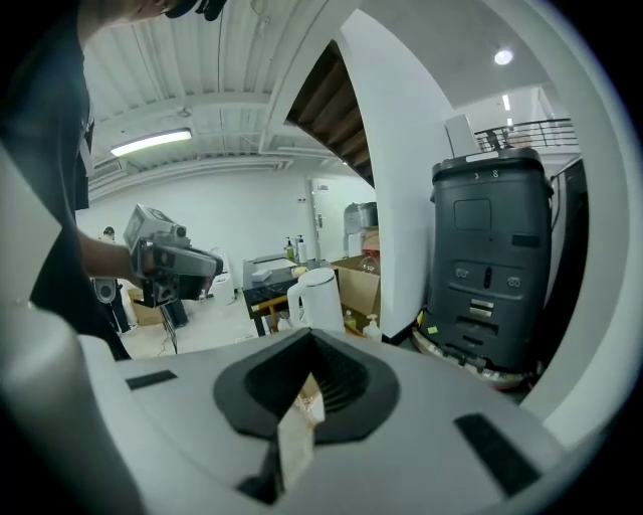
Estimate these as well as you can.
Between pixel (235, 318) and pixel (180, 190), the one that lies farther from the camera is pixel (180, 190).
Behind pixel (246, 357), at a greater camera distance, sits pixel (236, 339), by 4.9 ft.
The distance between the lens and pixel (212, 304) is 8.1 ft.
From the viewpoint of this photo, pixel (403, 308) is 2.7 ft away.
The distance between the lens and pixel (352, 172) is 12.5 ft.
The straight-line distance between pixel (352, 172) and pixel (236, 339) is 14.6 ft.
